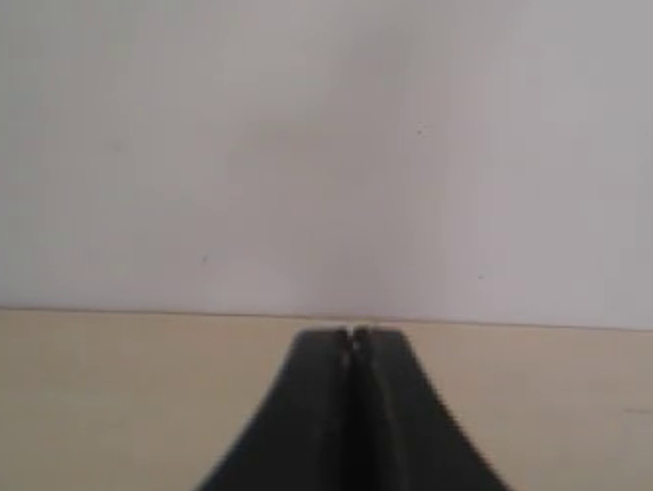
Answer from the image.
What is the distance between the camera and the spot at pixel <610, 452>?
Close to 68.0 centimetres.

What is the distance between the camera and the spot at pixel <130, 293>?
Close to 71.9 centimetres.

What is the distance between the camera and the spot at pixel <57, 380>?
Close to 61.4 centimetres.

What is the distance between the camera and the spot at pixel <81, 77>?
Close to 64.0 centimetres.

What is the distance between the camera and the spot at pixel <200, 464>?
Close to 56.2 centimetres.

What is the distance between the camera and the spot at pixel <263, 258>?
Close to 74.7 centimetres.

